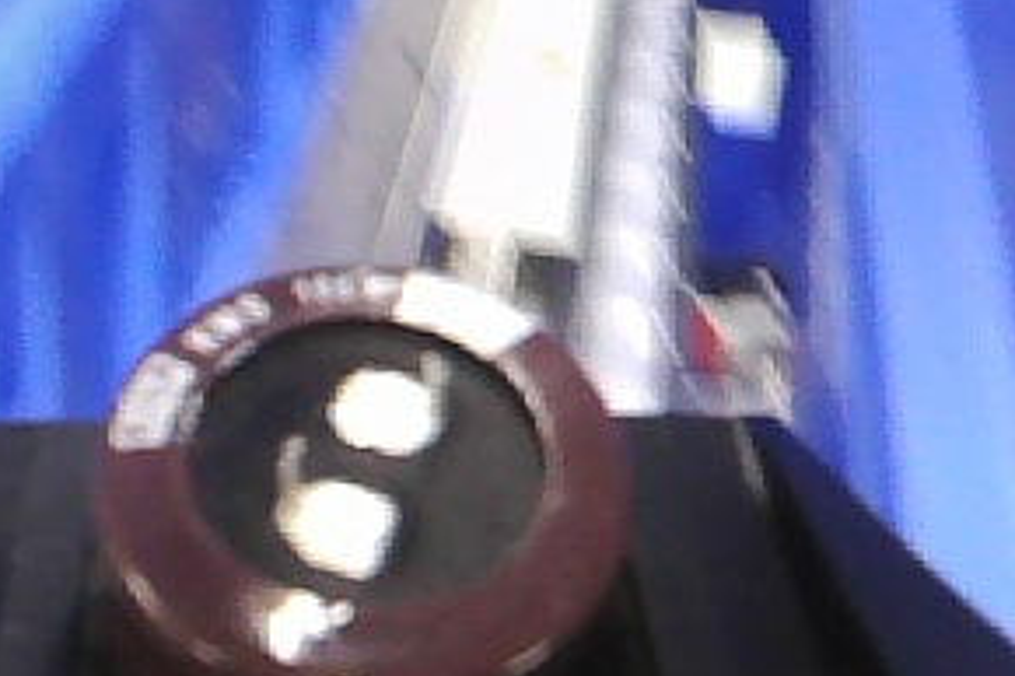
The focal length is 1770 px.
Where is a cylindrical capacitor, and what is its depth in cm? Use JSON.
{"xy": [365, 478], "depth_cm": 9.7}
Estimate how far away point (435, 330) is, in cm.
10.4
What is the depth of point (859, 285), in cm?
25.9
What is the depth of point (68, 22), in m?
0.29
